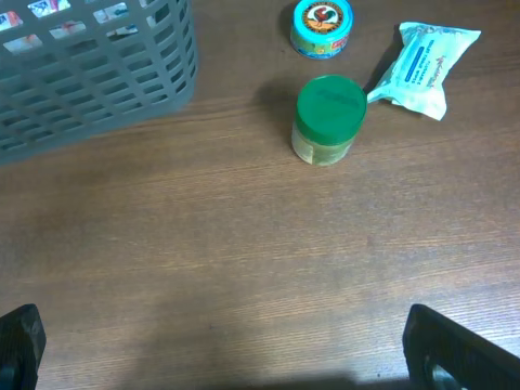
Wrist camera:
Q: how far ahead along the gripper direction is the green-lidded jar
[1] 14.7 cm
[2] 49.5 cm
[3] 8.0 cm
[4] 27.0 cm
A: [4] 27.0 cm
Q: how far ahead along the gripper direction is the small round tin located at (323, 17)
[1] 66.9 cm
[2] 40.7 cm
[3] 24.8 cm
A: [2] 40.7 cm
Q: Point the gripper at the small round tin: going by the camera picture, up or down?
[1] down
[2] up
A: [2] up
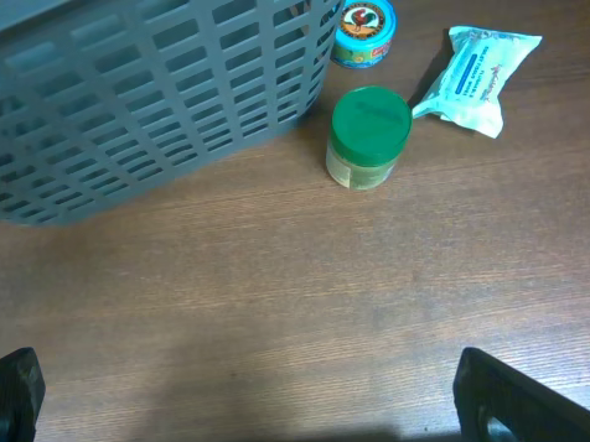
Q: how far ahead along the gripper direction is the small round tin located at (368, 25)
[1] 40.4 cm
[2] 27.2 cm
A: [1] 40.4 cm
Q: how far ahead along the gripper direction is the white-green packet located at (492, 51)
[1] 9.4 cm
[2] 36.5 cm
[3] 18.6 cm
A: [2] 36.5 cm
Q: Point the gripper at the small round tin: going by the camera picture, up or down?
[1] down
[2] up
A: [2] up
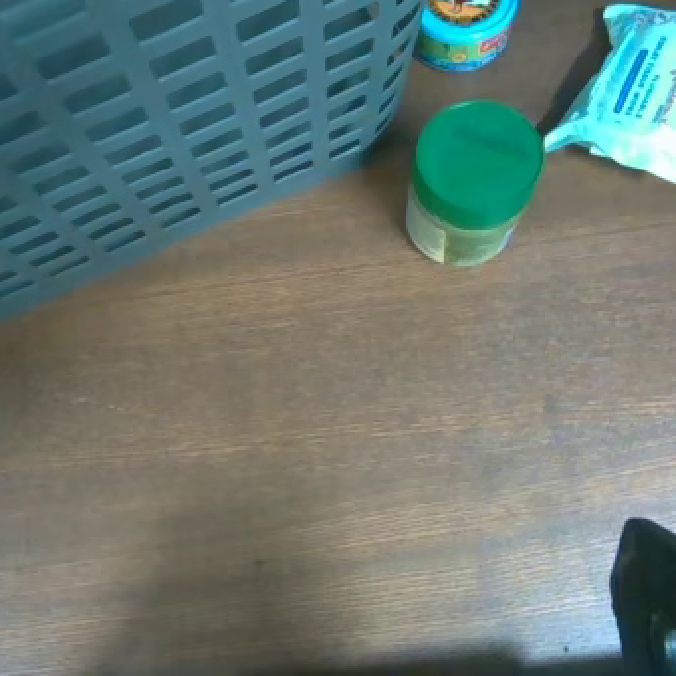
Q: how far ahead along the gripper direction is the white-green packet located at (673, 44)
[1] 23.7 cm
[2] 36.5 cm
A: [2] 36.5 cm
Q: how far ahead along the gripper direction is the small round tin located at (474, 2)
[1] 40.4 cm
[2] 65.1 cm
[3] 25.0 cm
A: [1] 40.4 cm
Q: Point the gripper at the white-green packet: going by the camera picture, up or down?
[1] down
[2] up
A: [2] up
